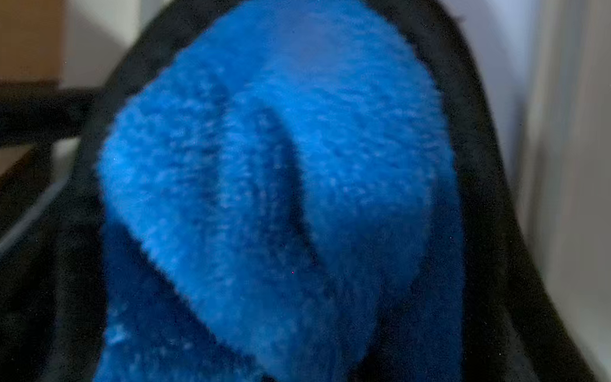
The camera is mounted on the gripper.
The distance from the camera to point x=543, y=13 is 0.102 m.
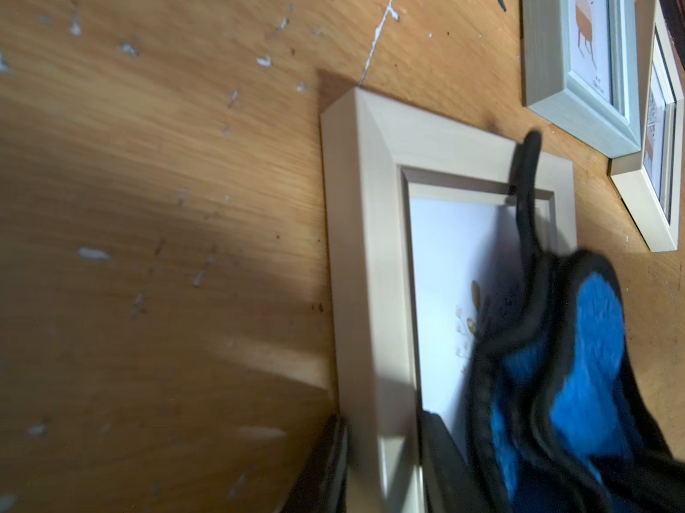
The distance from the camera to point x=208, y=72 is 0.083 m.
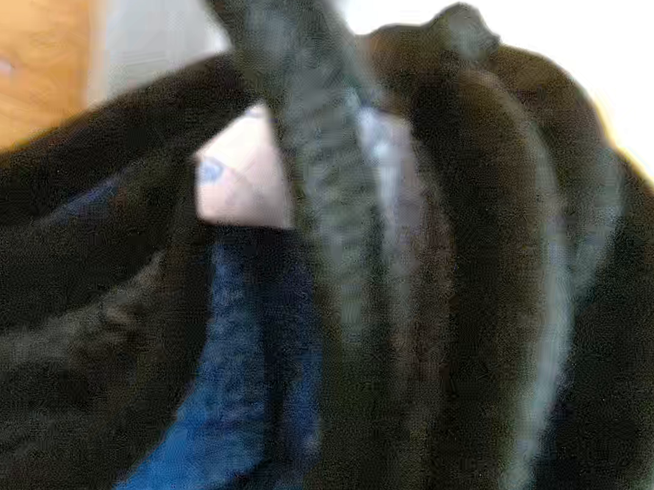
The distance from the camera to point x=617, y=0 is 0.186 m.
